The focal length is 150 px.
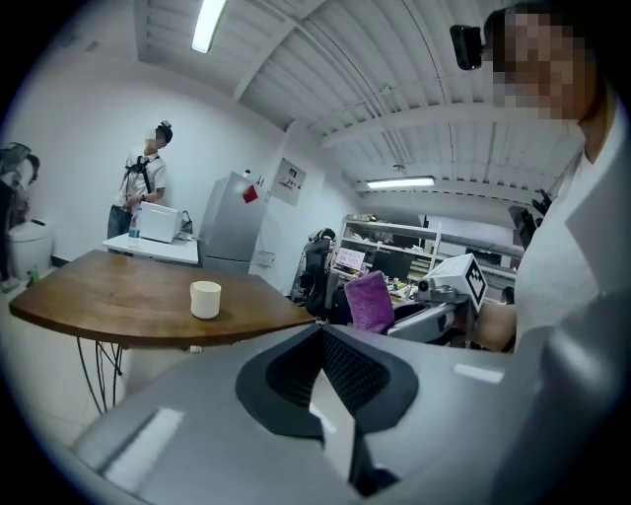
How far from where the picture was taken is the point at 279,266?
2.394 m

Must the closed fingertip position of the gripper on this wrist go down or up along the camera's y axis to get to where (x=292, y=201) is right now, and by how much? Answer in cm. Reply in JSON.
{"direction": "up", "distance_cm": 86.4}

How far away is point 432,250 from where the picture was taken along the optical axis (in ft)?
7.248

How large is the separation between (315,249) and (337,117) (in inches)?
80.79

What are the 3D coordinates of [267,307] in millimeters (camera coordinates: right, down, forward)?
(-222, 239, 603)

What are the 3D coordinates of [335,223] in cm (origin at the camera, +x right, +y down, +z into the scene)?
(37.6, -64.7, 330.3)

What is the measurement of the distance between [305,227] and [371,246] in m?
1.517

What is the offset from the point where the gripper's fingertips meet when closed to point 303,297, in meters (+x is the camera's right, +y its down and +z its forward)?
(-0.299, 0.780, 2.542)

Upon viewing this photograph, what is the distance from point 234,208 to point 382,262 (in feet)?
7.353

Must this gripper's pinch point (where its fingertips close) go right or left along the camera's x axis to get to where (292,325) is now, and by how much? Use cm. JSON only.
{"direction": "left", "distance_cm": 10.9}

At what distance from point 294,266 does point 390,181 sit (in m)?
2.275

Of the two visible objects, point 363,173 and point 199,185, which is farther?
point 363,173

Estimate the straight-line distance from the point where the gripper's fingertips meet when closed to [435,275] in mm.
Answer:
207

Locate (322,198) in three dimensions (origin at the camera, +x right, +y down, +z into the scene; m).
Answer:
(0.077, -1.069, 2.877)

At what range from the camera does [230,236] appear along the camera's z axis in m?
1.410

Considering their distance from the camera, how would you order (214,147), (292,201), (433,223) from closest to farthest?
(214,147) < (292,201) < (433,223)

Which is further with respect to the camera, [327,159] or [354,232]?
[354,232]

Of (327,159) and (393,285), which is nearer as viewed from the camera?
(393,285)

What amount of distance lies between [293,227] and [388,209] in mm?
2574

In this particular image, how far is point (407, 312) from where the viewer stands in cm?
20.1

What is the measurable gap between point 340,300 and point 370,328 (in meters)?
1.239

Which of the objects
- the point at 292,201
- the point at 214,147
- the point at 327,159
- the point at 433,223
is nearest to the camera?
the point at 214,147

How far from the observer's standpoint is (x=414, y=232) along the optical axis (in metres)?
2.551

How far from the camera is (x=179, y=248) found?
894 millimetres

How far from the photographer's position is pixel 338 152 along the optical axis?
262.9 cm

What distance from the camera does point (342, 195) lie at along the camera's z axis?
10.899ft

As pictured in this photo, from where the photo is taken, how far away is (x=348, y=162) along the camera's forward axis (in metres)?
2.864
